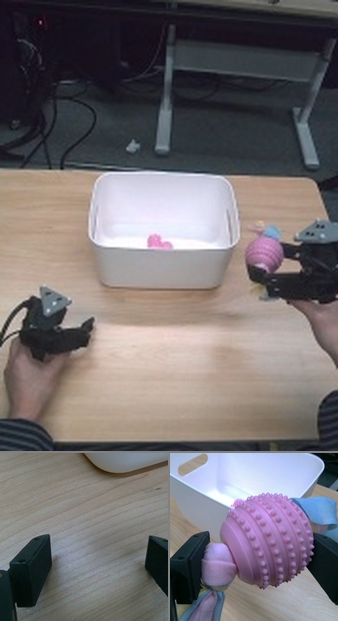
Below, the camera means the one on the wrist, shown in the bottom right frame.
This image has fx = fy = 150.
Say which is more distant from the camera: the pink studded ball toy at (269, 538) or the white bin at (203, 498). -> The white bin
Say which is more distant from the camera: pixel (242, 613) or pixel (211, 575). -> Pixel (242, 613)
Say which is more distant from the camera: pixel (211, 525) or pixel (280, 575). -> Pixel (211, 525)
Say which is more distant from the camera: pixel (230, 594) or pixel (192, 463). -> Pixel (192, 463)
